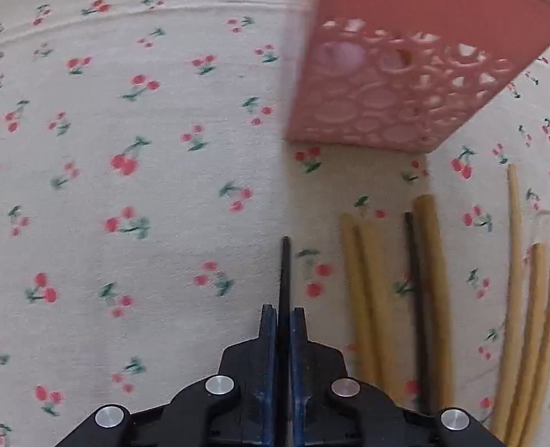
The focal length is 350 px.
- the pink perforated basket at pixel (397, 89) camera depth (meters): 0.10
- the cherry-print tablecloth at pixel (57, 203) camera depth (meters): 0.13
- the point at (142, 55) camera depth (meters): 0.15
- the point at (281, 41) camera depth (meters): 0.16
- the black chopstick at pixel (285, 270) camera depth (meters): 0.13
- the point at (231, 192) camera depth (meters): 0.14
